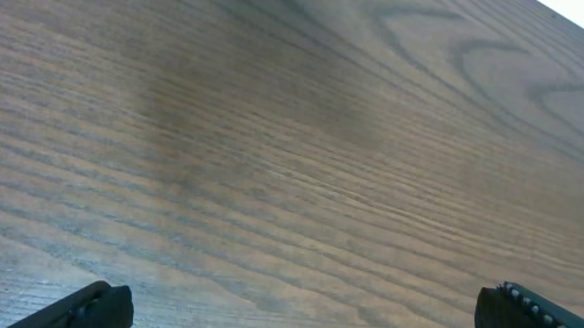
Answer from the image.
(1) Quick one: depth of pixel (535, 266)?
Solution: 35.2 cm
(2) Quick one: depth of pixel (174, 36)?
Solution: 25.9 cm
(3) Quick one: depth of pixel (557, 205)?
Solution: 37.2 cm
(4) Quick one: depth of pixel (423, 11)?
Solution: 33.7 cm
